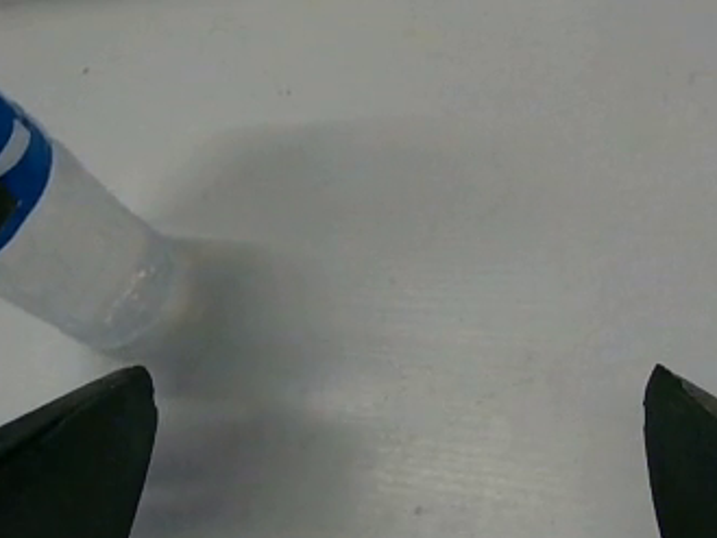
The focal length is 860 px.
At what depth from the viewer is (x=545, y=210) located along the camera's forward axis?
1.199 ft

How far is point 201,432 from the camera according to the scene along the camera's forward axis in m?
0.385

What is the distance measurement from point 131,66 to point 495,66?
21.7 cm

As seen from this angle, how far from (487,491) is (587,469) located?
0.040 meters

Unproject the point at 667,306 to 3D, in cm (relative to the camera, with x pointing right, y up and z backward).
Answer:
(12.2, -1.5, -32.8)

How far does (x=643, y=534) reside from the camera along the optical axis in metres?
0.298

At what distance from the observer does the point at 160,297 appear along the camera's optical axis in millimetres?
419

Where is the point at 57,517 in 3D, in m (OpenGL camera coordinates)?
(-0.039, -0.033, -0.115)

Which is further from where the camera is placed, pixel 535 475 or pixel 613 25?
pixel 613 25

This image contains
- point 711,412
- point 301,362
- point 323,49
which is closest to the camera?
point 711,412

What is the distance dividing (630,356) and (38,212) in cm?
23.6

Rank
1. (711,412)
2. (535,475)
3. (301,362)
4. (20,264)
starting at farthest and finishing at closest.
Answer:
(301,362), (20,264), (535,475), (711,412)

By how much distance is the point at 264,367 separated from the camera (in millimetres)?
387

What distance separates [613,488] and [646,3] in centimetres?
22.3

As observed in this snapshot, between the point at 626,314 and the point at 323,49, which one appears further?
the point at 323,49

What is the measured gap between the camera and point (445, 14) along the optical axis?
0.432 metres

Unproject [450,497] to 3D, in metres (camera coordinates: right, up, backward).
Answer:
(0.036, -0.090, -0.331)

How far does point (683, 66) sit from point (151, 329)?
274 millimetres

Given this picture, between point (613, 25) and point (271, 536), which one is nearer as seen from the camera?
point (271, 536)

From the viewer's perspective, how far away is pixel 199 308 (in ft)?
1.356

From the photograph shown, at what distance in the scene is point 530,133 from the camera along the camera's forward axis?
1.260 ft

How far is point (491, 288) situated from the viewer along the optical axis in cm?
36.0

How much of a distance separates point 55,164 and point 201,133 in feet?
0.402
